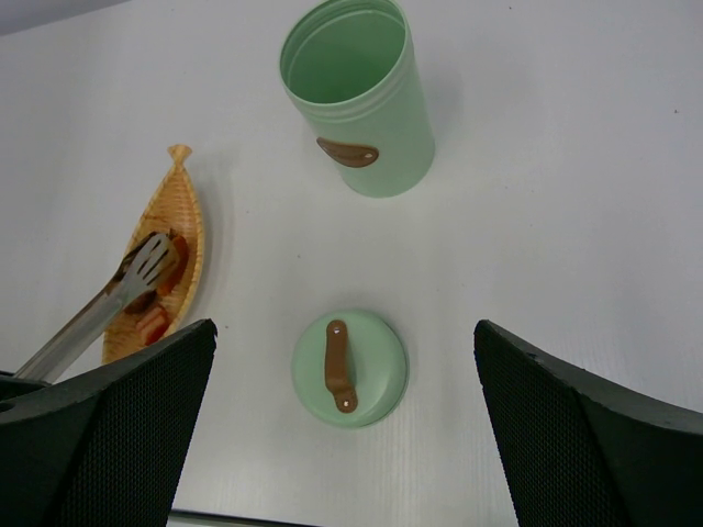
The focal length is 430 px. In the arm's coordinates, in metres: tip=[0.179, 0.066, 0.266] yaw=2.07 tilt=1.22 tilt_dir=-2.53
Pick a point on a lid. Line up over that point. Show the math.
Lid: at (349, 362)
Spot straight below the gripper: (428, 380)
Gap right in the image ≈ -0.065 m
Gap up in the image ≈ 0.014 m
Image right, in the arm's axes = (cos(yaw), sin(yaw)) = (cos(2.07), sin(2.07)) = (-0.479, 0.878)
Image up, in the arm's axes = (-sin(yaw), cos(yaw)) = (-0.878, -0.479)
Move = gap right * image right + gap up * image up = -0.065 * (-0.479, 0.878) + 0.014 * (-0.878, -0.479) = (0.019, -0.064) m
New position = tip + move = (0.179, 0.066) + (0.019, -0.064) = (0.198, 0.002) m
Distance to move = sqrt(0.019^2 + (-0.064)^2) = 0.067 m
Lined up to begin with (within 0.02 m)? 0.067 >= 0.02, so no
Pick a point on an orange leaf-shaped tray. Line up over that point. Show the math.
Orange leaf-shaped tray: at (174, 208)
Spot straight below the gripper: (428, 380)
Gap right in the image ≈ -0.278 m
Gap up in the image ≈ 0.197 m
Image right, in the arm's axes = (cos(yaw), sin(yaw)) = (cos(2.07), sin(2.07)) = (-0.479, 0.878)
Image up, in the arm's axes = (-sin(yaw), cos(yaw)) = (-0.878, -0.479)
Move = gap right * image right + gap up * image up = -0.278 * (-0.479, 0.878) + 0.197 * (-0.878, -0.479) = (-0.040, -0.338) m
New position = tip + move = (0.179, 0.066) + (-0.040, -0.338) = (0.139, -0.272) m
Distance to move = sqrt((-0.040)^2 + (-0.338)^2) = 0.340 m
Lined up to begin with (within 0.02 m)? 0.340 >= 0.02, so no
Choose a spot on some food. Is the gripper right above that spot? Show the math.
Food: at (152, 324)
Spot straight below the gripper: (428, 380)
Gap right in the image ≈ -0.290 m
Gap up in the image ≈ 0.062 m
Image right, in the arm's axes = (cos(yaw), sin(yaw)) = (cos(2.07), sin(2.07)) = (-0.479, 0.878)
Image up, in the arm's axes = (-sin(yaw), cos(yaw)) = (-0.878, -0.479)
Move = gap right * image right + gap up * image up = -0.290 * (-0.479, 0.878) + 0.062 * (-0.878, -0.479) = (0.084, -0.284) m
New position = tip + move = (0.179, 0.066) + (0.084, -0.284) = (0.263, -0.218) m
Distance to move = sqrt(0.084^2 + (-0.284)^2) = 0.296 m
Lined up (within 0.02 m)? 0.296 >= 0.02, so no
